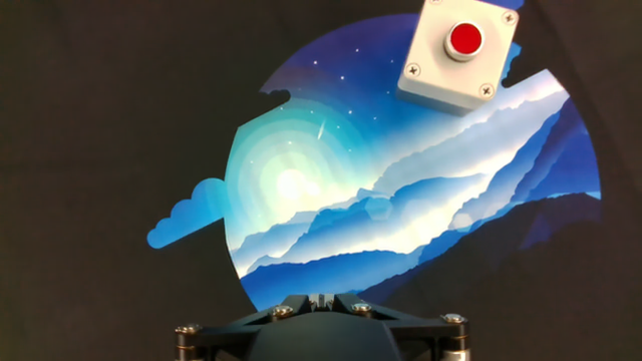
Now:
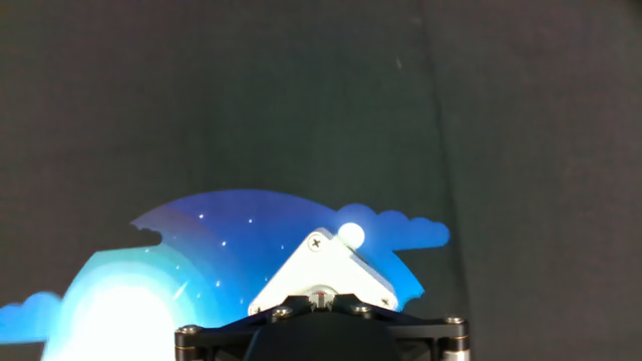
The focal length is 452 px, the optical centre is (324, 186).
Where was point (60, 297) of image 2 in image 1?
[222, 177]
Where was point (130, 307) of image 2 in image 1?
[285, 160]
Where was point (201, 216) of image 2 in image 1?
[318, 61]
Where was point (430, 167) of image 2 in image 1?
out of view
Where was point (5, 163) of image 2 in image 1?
[133, 84]
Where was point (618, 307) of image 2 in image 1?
out of view
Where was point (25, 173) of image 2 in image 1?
[154, 85]
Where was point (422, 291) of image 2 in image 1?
[522, 50]
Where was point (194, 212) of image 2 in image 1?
[312, 59]
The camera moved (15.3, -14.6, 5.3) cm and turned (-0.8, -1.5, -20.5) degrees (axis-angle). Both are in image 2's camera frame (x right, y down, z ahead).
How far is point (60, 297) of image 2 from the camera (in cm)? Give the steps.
Match in image 1: (222, 177)
Lens distortion: small
With the camera's turn undone = (222, 177) rotated by (0.8, 1.5, 20.5) degrees = (245, 138)
Shift in x = 245 - 60 = 185 px
Pixels from centre = 245 - 324 = -79 px
Depth = (focal length * move right - pixels from centre * move ahead) / shift = (452 * 15.3 - (-79) * 5.3) / 185 = (6915.6 - (-418.7)) / 185 = 7334.3 / 185 = 39.6 cm
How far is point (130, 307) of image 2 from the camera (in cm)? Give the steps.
Match in image 1: (285, 160)
Lens distortion: small
With the camera's turn undone = (285, 160) rotated by (0.8, 1.5, 20.5) degrees = (309, 144)
Shift in x = 309 - 130 = 179 px
Pixels from centre = 309 - 324 = -15 px
Depth = (focal length * move right - pixels from centre * move ahead) / shift = (452 * 15.3 - (-15) * 5.3) / 179 = (6915.6 - (-79.5)) / 179 = 6995.1 / 179 = 39.1 cm
